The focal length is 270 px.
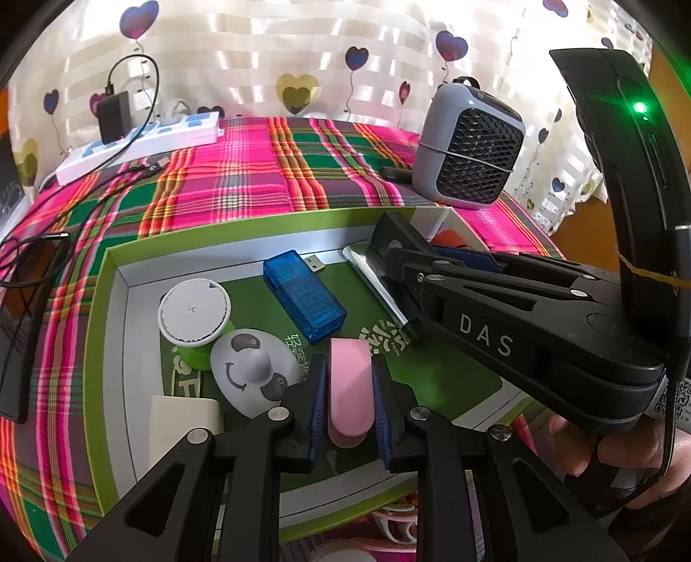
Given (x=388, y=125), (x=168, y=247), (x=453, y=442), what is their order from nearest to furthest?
(x=453, y=442)
(x=168, y=247)
(x=388, y=125)

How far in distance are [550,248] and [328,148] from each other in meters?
0.33

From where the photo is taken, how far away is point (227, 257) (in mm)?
146

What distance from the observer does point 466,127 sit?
0.19 metres

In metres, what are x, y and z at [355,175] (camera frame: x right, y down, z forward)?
(0.011, -0.123, 0.258)

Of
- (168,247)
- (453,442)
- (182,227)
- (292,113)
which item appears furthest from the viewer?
(292,113)

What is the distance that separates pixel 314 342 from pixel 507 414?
0.11 meters

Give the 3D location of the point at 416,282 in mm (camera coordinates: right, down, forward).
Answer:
(35, -6, 127)

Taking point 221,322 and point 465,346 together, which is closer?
point 465,346

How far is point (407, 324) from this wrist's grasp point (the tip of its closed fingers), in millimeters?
42

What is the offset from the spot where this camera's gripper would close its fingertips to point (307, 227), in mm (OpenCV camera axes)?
(-22, -74, 24)

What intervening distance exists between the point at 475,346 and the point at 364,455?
7.6 cm

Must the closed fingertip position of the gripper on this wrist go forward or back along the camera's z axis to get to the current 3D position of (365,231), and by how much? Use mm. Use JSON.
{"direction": "forward", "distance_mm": 46}

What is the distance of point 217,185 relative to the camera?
203 mm

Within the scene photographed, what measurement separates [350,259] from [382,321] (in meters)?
0.05

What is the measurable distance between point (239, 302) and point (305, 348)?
45 millimetres

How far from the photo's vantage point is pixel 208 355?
10.6cm

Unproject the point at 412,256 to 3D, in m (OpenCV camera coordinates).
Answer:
(0.035, -0.020, 0.135)

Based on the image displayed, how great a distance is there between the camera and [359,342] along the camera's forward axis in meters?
0.12

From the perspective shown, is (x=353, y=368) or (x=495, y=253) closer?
(x=353, y=368)

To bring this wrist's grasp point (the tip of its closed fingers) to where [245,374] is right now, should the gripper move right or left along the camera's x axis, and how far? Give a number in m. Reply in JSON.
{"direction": "left", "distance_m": 0.039}

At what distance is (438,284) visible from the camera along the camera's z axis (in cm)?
8.4

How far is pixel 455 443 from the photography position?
0.06 m

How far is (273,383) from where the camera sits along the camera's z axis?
0.332ft

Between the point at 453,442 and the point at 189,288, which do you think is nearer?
the point at 453,442

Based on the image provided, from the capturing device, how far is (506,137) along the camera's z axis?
0.20 m

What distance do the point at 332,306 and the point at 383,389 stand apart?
0.181ft
